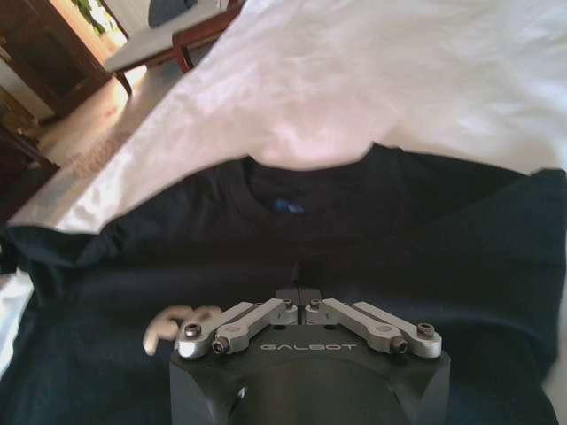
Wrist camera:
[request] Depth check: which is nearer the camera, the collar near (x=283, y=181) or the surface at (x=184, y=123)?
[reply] the collar near (x=283, y=181)
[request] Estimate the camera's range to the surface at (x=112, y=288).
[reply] approx. 0.377 m
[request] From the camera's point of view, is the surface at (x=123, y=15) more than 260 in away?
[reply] no
